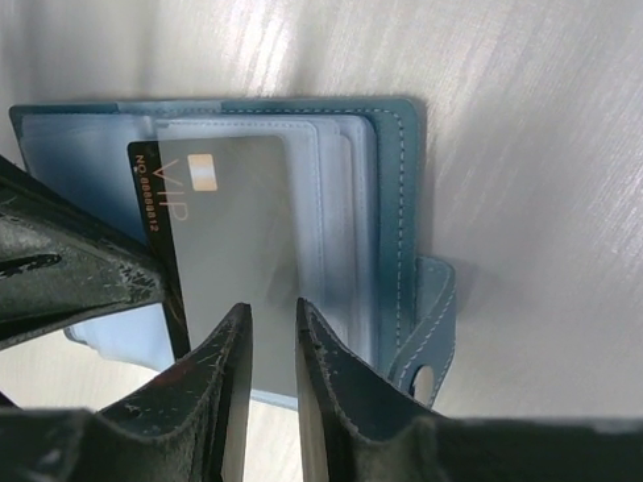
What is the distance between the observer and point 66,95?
182 millimetres

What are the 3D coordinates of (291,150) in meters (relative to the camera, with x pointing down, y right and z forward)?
(-0.024, -0.008, 0.137)

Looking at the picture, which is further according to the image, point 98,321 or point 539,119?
point 98,321

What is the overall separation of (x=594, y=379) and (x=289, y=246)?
0.280 feet

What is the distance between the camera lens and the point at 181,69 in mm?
157

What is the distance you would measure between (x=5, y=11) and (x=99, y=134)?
2.79 inches

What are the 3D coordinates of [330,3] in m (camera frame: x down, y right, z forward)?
(-0.060, 0.002, 0.131)

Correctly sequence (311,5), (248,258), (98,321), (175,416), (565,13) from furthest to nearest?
(98,321) > (248,258) > (311,5) > (565,13) > (175,416)

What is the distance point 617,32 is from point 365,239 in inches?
2.78

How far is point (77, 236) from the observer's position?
153mm

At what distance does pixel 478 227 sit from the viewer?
13.2 cm

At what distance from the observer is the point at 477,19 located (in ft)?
0.387

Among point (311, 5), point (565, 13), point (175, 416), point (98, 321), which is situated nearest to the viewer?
point (175, 416)

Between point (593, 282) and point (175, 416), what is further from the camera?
point (593, 282)

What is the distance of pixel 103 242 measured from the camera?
0.158m

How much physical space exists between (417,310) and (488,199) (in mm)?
35

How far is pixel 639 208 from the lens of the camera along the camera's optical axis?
0.381 ft

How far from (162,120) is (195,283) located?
0.171ft

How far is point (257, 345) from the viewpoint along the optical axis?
6.42 inches

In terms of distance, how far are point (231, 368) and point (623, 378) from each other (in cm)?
9.6

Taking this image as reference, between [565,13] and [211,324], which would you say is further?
[211,324]

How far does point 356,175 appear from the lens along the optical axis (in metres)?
0.134

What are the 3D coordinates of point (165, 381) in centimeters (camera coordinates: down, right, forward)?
(2.4, -2.7, 8.7)
